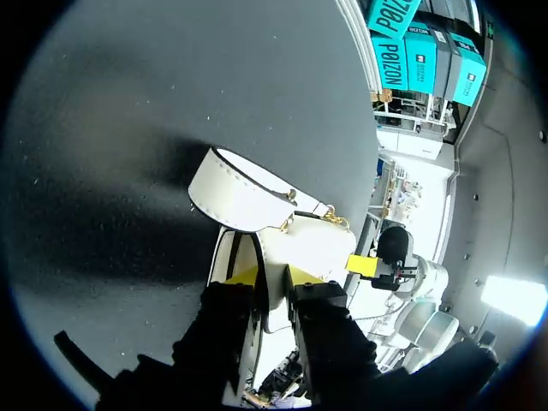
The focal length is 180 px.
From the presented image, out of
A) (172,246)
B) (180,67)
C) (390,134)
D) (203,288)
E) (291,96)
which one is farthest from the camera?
(390,134)

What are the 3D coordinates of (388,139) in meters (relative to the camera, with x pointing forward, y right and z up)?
(3.203, 2.506, 1.421)

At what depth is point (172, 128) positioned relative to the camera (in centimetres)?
7.1

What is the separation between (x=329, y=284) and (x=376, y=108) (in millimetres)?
3945

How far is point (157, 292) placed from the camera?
0.260 ft

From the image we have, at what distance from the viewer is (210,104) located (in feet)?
0.27

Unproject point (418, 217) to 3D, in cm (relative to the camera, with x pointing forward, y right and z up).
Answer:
(352.8, 368.4, -32.8)

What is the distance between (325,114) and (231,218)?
0.18 metres

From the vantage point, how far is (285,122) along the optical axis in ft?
0.45

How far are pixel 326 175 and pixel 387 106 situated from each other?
3.56m

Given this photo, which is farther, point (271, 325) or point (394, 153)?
point (394, 153)

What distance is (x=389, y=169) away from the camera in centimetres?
393.3

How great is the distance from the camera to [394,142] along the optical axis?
10.531 feet

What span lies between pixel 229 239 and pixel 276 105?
0.10m

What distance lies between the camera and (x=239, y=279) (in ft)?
0.30

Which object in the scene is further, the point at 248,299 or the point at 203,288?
the point at 203,288

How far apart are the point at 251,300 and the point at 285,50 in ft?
0.59

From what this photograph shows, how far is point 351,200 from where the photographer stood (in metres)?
0.37

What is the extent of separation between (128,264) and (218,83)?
10.7 centimetres

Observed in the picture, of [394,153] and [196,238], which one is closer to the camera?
[196,238]

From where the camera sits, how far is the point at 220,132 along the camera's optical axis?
9.4 centimetres

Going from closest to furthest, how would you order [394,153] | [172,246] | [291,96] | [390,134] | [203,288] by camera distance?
1. [172,246]
2. [203,288]
3. [291,96]
4. [390,134]
5. [394,153]

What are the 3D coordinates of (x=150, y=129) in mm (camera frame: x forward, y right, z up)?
(63, -56, 34)
